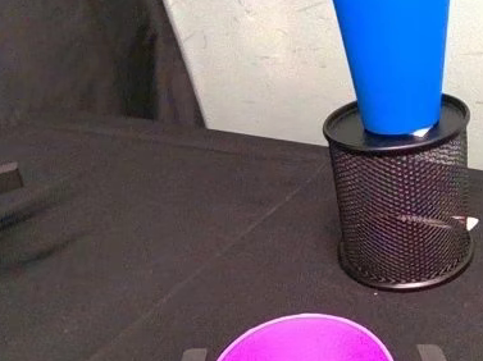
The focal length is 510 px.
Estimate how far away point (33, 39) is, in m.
0.83
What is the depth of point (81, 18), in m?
0.89
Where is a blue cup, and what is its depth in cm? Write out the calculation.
Pixel: (391, 9)
Edge pixels: (348, 60), (444, 41)
Size in the image = √((444 - 348)² + (60 - 41)²) = 98 px
Actual size ≈ 5.0 cm
Distance from the camera = focal length · actual size / size in the image = 510 · 5.0 / 98 = 26.0 cm
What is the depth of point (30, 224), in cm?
49.2
